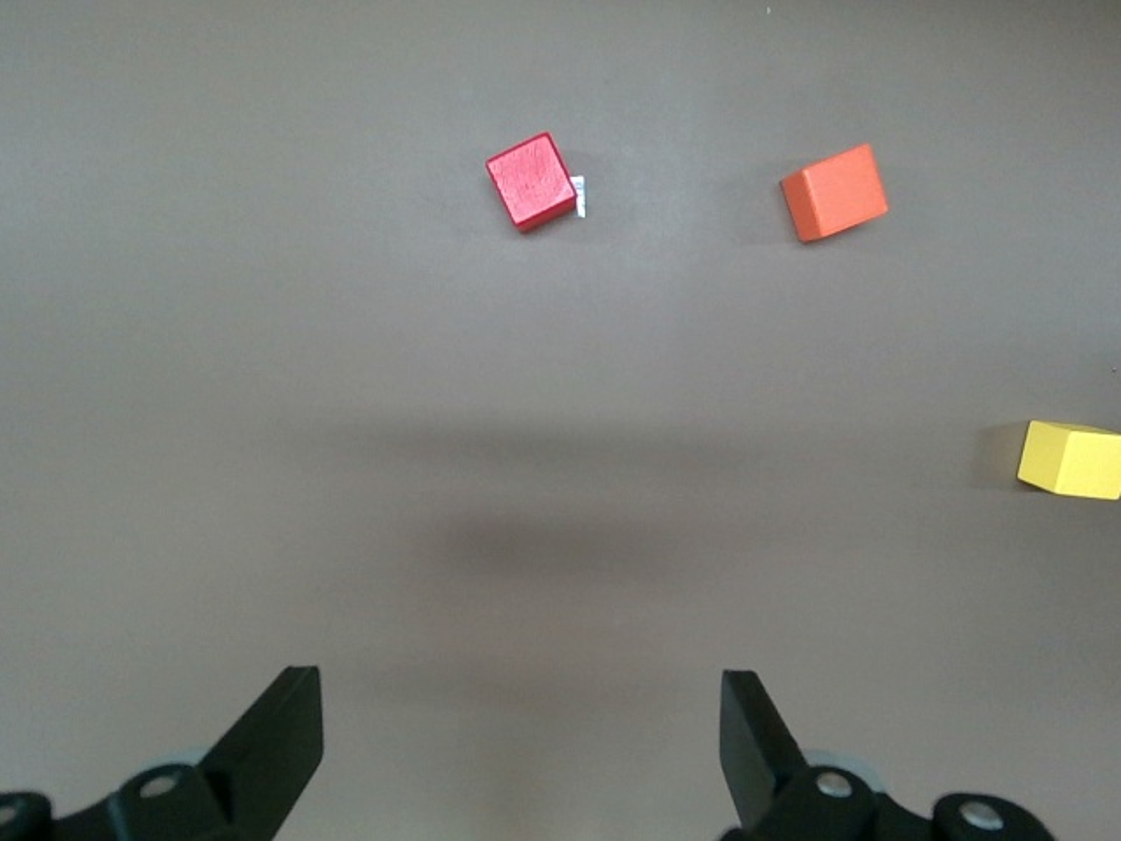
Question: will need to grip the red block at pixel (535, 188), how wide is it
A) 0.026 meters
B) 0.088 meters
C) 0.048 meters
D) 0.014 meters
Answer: C

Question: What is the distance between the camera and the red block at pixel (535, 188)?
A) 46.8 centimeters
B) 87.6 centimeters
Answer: A

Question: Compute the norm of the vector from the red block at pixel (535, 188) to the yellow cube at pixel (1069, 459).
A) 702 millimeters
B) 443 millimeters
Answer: B

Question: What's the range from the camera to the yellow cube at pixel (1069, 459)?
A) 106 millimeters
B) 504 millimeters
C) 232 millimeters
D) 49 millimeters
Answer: B

